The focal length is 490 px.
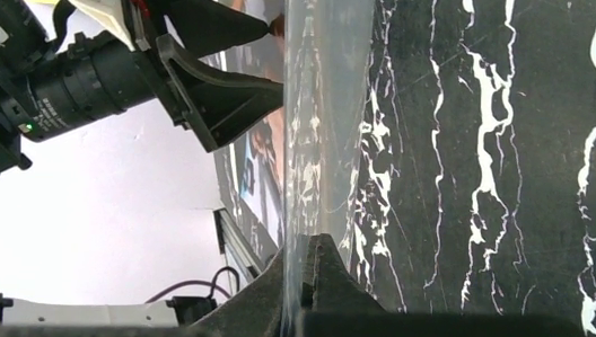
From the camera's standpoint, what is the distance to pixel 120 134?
880mm

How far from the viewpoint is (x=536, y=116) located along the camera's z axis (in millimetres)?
184

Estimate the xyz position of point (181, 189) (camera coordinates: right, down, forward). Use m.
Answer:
(-0.220, 0.041, 0.947)

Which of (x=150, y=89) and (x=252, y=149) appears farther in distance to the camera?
(x=252, y=149)

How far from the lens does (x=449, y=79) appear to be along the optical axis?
0.230m

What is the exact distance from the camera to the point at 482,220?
0.738 feet

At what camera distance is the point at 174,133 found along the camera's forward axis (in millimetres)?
910

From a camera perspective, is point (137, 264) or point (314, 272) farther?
point (137, 264)

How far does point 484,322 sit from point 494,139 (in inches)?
7.52

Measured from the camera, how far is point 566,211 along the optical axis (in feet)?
0.585

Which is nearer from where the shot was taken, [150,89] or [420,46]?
[420,46]

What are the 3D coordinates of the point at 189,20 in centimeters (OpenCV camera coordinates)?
(-9.2, -12.5, 42.7)

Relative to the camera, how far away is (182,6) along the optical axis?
415 mm

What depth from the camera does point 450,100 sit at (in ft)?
0.762

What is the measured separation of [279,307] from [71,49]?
13.21 inches

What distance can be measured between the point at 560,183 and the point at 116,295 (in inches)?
36.89

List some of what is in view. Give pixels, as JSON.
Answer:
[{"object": "clear sheet", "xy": [322, 80]}]

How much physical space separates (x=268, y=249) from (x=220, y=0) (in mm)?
313
